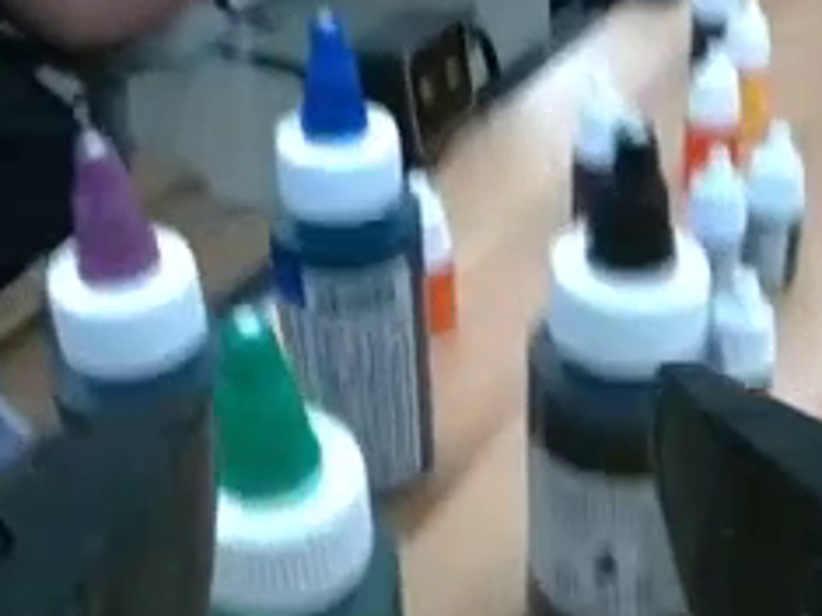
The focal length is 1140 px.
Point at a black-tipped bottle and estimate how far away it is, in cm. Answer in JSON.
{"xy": [617, 453], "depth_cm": 20.1}
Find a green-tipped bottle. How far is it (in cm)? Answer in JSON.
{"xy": [292, 558], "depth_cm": 15.4}
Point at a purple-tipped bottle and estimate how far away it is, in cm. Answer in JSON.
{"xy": [120, 295], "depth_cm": 20.2}
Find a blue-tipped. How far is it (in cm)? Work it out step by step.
Location: (344, 278)
Edge pixels: (270, 255), (420, 249)
Span in the image = sqrt((420 - 270)**2 + (255 - 249)**2) = 150 px
True span ~ 3.4 cm
Distance = focal length * true span / span in the image = 1140 * 3.4 / 150 = 25.8 cm
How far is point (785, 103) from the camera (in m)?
0.449
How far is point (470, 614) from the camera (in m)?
0.253
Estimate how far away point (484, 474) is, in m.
0.289
